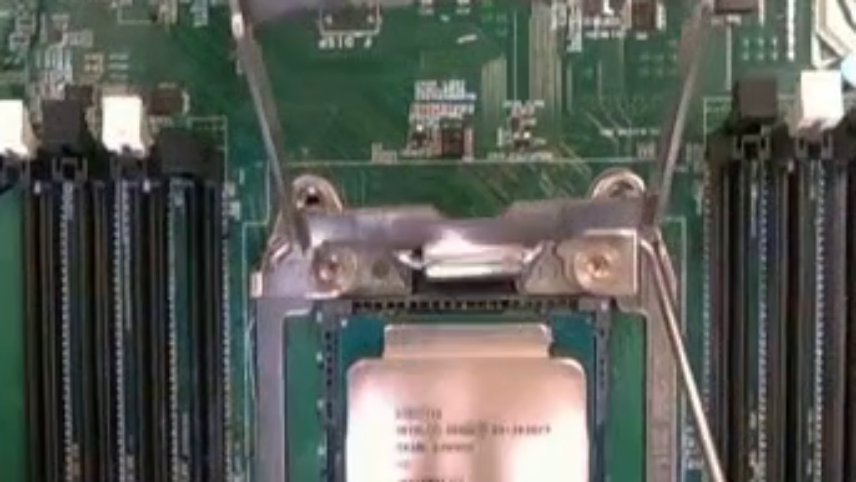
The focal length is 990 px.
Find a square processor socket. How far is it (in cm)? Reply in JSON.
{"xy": [467, 450], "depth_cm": 17.5}
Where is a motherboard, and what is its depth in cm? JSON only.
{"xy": [350, 81], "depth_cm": 18.1}
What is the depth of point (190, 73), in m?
0.182
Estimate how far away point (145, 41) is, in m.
0.183
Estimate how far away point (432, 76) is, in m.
0.180
